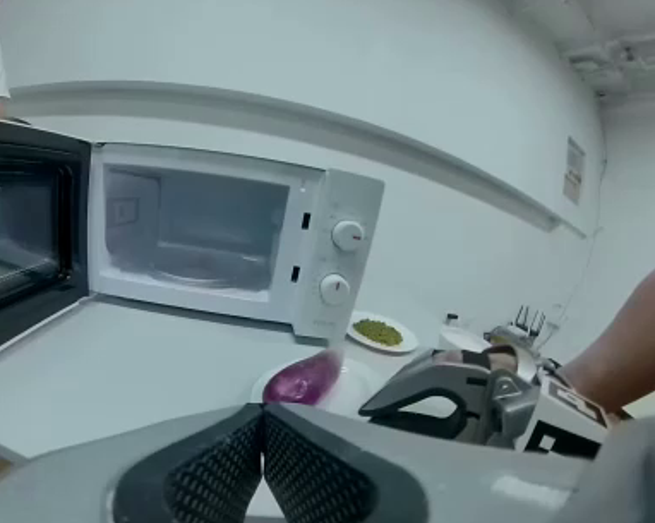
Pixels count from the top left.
Q: I'd like the distance from the camera to pixel (436, 419).
A: 21.4 cm.
Q: Find the distance between pixel (93, 119) and the camera.
A: 100.6 cm.
Q: I'm trying to figure out if pixel (294, 480) or pixel (396, 314) is closer to the camera. Which?
A: Pixel (294, 480).
